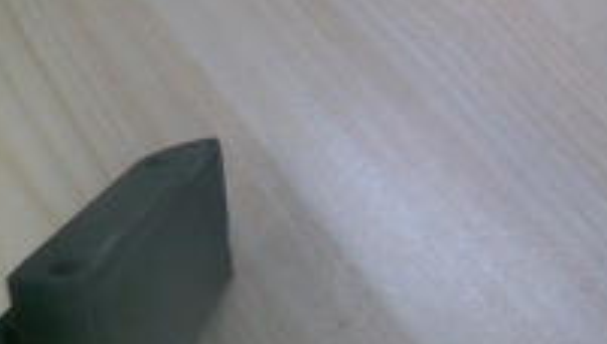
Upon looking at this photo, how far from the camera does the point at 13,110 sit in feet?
0.426

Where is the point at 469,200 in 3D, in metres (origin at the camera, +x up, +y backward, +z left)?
(-0.005, -0.107, -0.028)

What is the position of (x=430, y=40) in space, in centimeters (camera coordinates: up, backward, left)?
(2.5, -12.2, -2.4)

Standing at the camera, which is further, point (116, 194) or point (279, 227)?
point (279, 227)

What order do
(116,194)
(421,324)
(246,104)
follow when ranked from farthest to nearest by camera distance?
1. (246,104)
2. (421,324)
3. (116,194)

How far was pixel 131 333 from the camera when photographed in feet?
0.232

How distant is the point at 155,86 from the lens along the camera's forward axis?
0.127 meters

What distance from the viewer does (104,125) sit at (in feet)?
0.410

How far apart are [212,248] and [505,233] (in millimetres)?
46

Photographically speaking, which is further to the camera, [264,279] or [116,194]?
[264,279]

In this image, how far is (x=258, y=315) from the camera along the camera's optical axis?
4.13 inches

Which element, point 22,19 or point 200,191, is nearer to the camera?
point 200,191

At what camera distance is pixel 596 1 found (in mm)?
119

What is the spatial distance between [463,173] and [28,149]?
76 mm

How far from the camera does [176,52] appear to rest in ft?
0.426

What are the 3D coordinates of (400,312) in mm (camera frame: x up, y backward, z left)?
(-22, -101, -15)

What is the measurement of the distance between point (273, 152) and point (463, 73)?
0.037 meters

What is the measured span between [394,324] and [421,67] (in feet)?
0.155

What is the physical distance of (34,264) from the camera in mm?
67

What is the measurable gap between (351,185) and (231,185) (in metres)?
0.021

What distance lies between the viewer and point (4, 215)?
0.120m

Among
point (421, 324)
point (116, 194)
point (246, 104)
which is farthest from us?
point (246, 104)

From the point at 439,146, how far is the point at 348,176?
0.016m
